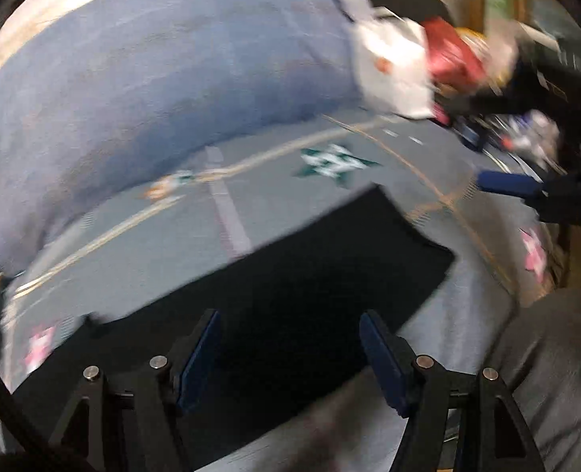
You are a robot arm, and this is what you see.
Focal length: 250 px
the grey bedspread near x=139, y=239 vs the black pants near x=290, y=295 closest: The black pants
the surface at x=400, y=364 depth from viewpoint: 2.7 inches
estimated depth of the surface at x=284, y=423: 5.4 inches
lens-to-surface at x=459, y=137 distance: 14.3 inches
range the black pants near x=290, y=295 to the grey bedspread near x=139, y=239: 8.1 inches
